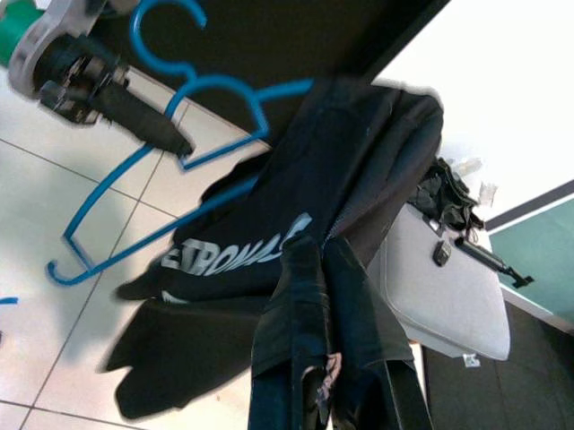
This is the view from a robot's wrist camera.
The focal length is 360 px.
Input: From this vantage point, how far off is the spot at pixel (548, 196)?
(A) 190.2 cm
(B) 311.0 cm
(C) 508.5 cm
(D) 116.3 cm
Output: D
Input: Based on this photo, what's the distance between the spot at pixel (548, 196) and the spot at pixel (430, 15)?
(A) 72.7 cm
(B) 114.4 cm
Output: A
Input: Camera distance of the spot at pixel (12, 135)?
(A) 46.5 cm
(B) 89.9 cm
(C) 24.1 cm
Output: B
Input: Could you estimate how far the spot at pixel (430, 15) is from the camera?
(A) 9.9 cm
(B) 20.4 cm
(C) 85.7 cm
(D) 41.8 cm
Output: C
Input: which is nearer, the spot at pixel (428, 307) or the spot at pixel (434, 176)
(A) the spot at pixel (434, 176)
(B) the spot at pixel (428, 307)
Output: B
Input: what depth is the spot at pixel (511, 179) at
(A) 114.5 cm
(B) 38.3 cm
(C) 66.2 cm
(D) 198.0 cm
Output: A
